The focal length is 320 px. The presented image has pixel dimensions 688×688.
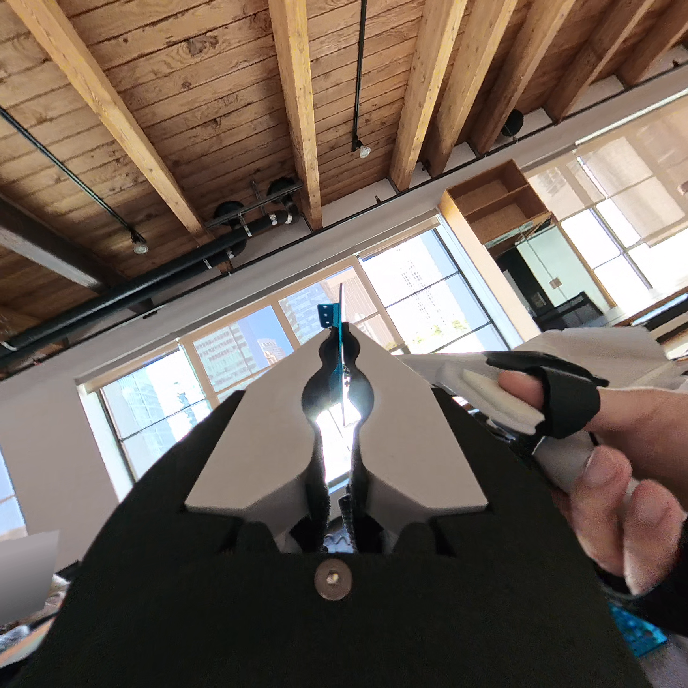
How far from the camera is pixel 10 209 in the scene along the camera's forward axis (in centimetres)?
223.3

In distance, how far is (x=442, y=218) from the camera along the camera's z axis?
415.6 cm

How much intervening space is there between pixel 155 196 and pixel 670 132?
262.65 inches

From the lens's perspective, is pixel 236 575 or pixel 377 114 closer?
pixel 236 575

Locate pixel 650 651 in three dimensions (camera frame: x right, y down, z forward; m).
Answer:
(0.268, 0.269, 0.266)

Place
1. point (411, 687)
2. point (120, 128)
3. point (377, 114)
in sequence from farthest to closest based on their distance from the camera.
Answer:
point (377, 114)
point (120, 128)
point (411, 687)

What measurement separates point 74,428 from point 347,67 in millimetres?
4469

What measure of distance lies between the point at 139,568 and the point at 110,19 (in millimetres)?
2768

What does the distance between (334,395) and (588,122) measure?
6.246 m

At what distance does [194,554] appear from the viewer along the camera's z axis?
0.180 ft

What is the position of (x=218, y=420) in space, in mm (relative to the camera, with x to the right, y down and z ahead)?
(-34, 21, 84)

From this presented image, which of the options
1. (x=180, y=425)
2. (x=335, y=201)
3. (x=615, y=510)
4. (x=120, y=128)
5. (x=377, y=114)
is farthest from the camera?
(x=335, y=201)

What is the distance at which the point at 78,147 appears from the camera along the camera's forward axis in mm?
2236

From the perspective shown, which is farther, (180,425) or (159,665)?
(180,425)

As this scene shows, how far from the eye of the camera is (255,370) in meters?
3.980

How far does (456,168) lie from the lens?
12.192 ft

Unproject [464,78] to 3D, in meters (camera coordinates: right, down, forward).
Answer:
(1.138, -2.498, 3.133)

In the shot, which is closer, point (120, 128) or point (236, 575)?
point (236, 575)

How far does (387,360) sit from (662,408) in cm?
11.8

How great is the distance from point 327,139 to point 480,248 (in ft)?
6.672

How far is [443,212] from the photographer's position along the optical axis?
4096mm

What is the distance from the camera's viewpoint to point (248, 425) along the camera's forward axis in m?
0.082

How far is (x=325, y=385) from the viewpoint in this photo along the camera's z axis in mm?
109
